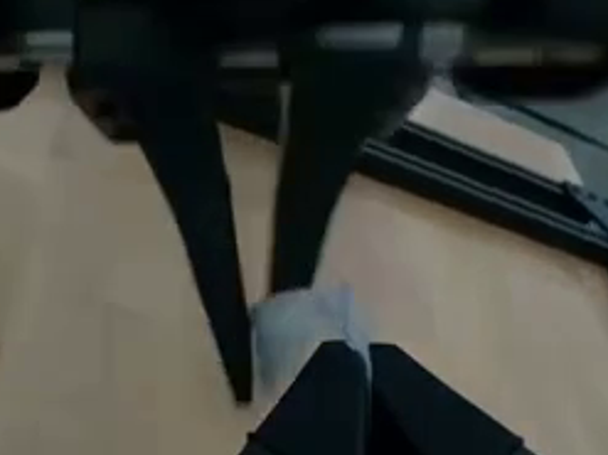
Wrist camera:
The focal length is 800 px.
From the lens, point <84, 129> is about 48.1 centimeters away.
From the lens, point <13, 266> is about 38.4 centimeters away.
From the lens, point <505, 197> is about 65.5 centimeters away.
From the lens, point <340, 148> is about 17.9 centimeters away.
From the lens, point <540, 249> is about 65.3 centimeters away.
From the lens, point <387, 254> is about 54.6 centimeters away.
